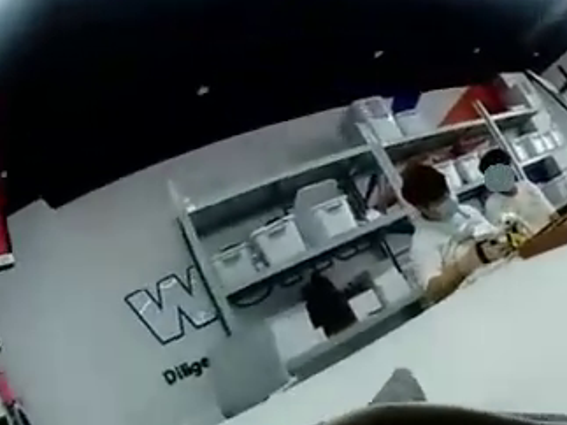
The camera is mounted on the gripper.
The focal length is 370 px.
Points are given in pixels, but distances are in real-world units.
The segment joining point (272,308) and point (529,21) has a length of 427cm.
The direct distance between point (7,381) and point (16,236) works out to 122cm.
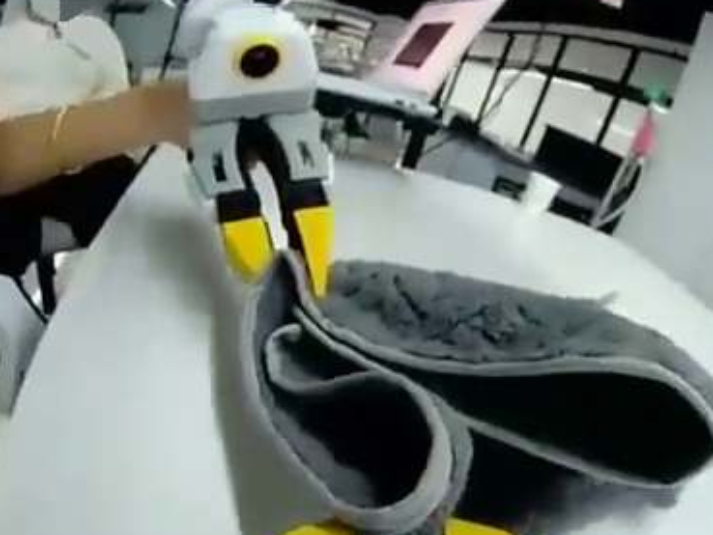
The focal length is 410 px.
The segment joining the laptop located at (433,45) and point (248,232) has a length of 63cm.
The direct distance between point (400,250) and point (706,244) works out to 280cm.
